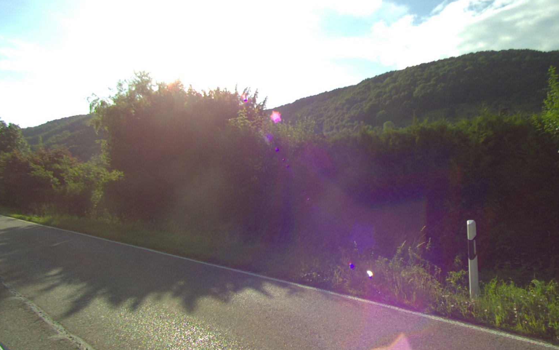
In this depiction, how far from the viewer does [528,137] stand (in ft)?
25.0

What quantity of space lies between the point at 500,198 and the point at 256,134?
311 inches

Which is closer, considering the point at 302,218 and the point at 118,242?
the point at 118,242

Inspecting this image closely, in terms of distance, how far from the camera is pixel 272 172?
12159 millimetres

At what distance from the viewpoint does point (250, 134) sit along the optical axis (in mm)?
13635

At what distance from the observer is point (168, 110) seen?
16582 millimetres

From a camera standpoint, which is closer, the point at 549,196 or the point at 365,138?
the point at 549,196

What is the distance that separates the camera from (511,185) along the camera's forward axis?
7589 mm

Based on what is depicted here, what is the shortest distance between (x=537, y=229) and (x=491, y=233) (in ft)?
2.83

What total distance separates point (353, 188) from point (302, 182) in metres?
2.08

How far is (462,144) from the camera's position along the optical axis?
28.7 feet

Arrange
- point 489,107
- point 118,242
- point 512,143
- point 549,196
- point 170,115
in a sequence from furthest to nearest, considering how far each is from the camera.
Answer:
point 170,115, point 118,242, point 489,107, point 512,143, point 549,196

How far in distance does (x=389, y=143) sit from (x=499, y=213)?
330 cm

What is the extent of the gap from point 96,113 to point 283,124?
715 inches

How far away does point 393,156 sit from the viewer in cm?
962

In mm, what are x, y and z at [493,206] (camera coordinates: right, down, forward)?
(4604, 664, 7596)

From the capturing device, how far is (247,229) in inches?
541

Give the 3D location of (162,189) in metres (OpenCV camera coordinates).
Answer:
(-5.43, 0.66, 17.09)

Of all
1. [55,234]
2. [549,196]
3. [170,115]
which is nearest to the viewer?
[549,196]

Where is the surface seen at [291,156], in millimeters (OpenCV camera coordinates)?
(446, -630, 13102)

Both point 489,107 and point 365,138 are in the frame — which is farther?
point 365,138

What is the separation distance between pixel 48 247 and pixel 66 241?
127cm

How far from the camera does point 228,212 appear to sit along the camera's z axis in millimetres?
14378
